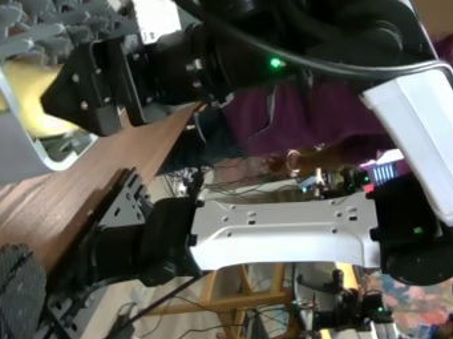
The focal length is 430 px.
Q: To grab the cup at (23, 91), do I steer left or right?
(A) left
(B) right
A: A
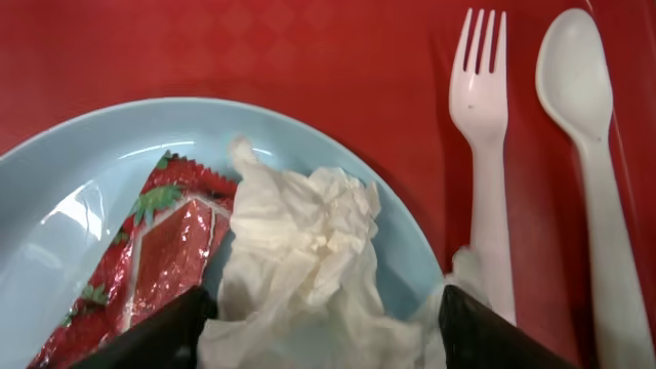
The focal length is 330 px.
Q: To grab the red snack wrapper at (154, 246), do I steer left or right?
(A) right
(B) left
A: B
